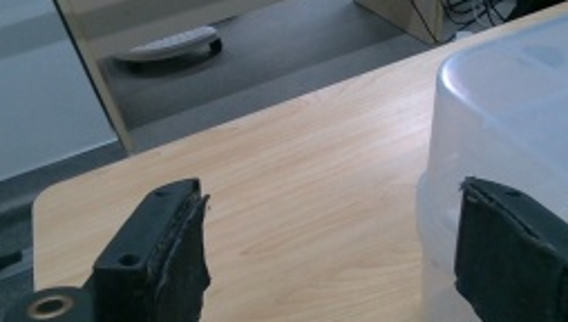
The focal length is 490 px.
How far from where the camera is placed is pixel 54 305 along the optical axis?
6.6 centimetres

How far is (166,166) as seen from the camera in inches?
18.72

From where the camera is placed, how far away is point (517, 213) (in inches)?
3.34

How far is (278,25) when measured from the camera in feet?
6.865

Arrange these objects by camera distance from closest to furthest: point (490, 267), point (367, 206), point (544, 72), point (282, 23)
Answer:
point (490, 267)
point (544, 72)
point (367, 206)
point (282, 23)

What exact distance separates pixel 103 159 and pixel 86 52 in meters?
0.336

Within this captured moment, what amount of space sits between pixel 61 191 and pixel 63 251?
85 millimetres

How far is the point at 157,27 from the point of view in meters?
1.389

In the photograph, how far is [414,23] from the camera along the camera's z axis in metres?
1.807

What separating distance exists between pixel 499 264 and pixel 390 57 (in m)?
1.759

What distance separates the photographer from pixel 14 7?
3.891 feet

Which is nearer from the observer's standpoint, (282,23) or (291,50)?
(291,50)

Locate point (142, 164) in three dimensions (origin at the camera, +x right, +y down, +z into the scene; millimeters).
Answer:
(-142, 4, 483)

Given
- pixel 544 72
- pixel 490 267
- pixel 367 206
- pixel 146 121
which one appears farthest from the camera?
pixel 146 121

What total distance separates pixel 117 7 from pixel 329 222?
114.2 cm

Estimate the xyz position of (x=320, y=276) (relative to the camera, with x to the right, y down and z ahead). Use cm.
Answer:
(2.7, 8.4, 34.8)

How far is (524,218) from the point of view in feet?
0.272

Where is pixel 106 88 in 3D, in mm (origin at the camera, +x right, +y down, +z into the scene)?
(-512, -208, 1396)

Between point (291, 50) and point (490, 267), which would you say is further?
point (291, 50)

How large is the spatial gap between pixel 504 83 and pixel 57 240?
37.2 cm

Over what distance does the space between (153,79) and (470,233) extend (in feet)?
6.244

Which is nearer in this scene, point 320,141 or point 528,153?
point 528,153

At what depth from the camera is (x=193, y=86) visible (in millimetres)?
1807
